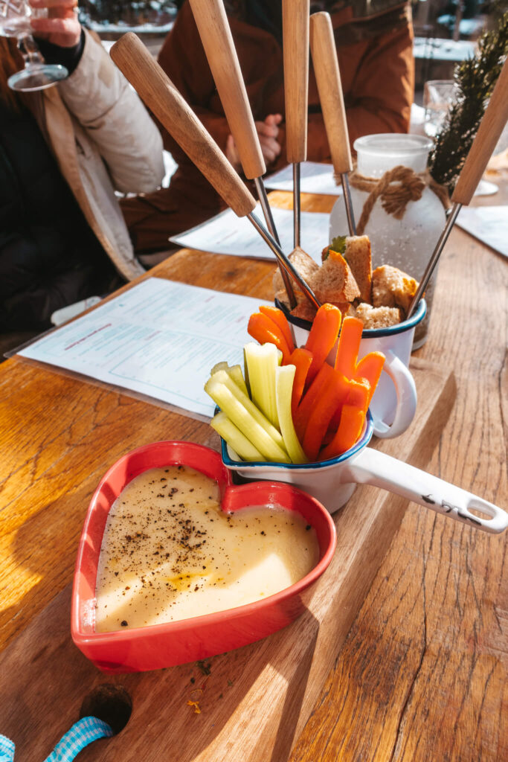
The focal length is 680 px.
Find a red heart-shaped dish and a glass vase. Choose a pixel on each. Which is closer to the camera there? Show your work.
Red heart-shaped dish: at (194, 627), depth ≈ 31.1 cm
Glass vase: at (383, 225), depth ≈ 52.0 cm
Compare the depths: 31.1 < 52.0
Answer: red heart-shaped dish
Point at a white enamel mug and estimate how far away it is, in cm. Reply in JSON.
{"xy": [392, 376], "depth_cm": 41.5}
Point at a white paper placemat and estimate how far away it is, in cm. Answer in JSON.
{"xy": [154, 340], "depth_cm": 60.8}
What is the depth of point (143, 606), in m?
0.334
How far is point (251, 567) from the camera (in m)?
0.345
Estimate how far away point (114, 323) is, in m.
0.640
